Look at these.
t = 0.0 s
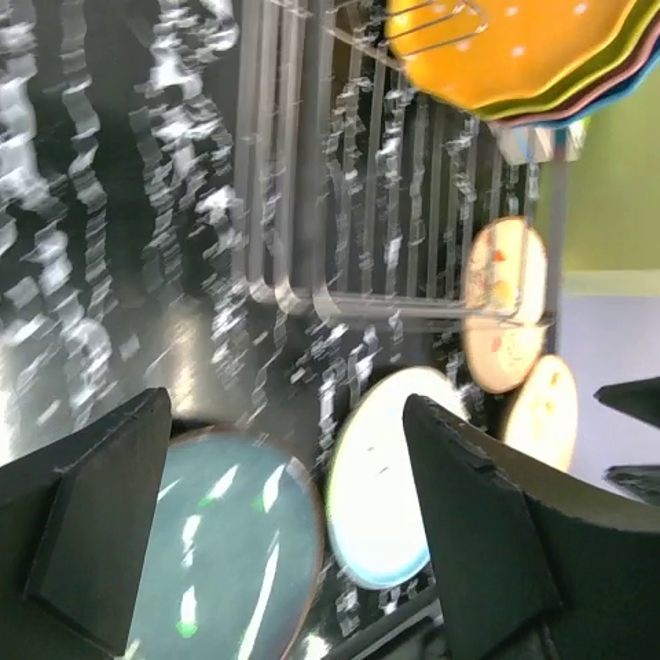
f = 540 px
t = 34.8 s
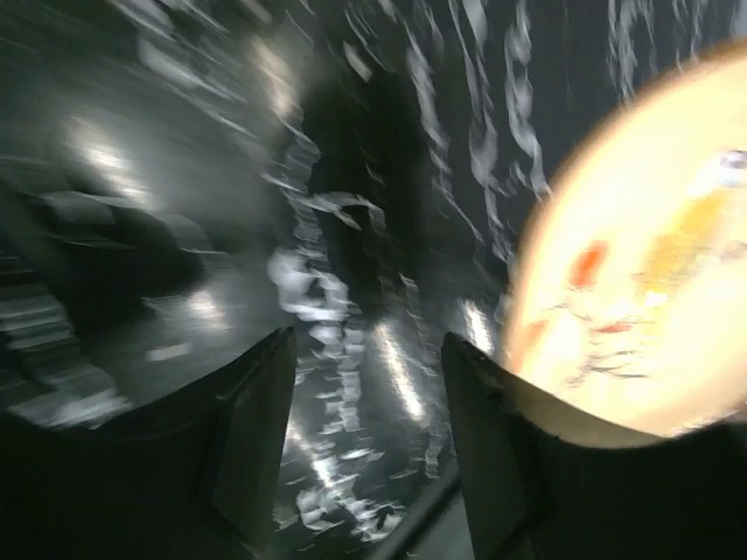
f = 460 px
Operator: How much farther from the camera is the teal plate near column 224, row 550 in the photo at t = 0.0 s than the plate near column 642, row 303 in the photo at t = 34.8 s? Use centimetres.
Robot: 19.8 centimetres.
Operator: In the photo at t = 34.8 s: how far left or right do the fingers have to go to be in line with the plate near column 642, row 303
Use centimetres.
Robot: 11.3 centimetres right.
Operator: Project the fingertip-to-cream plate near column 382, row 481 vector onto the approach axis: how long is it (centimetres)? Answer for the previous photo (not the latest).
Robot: 13.7 centimetres.
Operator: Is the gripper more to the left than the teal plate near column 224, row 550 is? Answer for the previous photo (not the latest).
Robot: No.
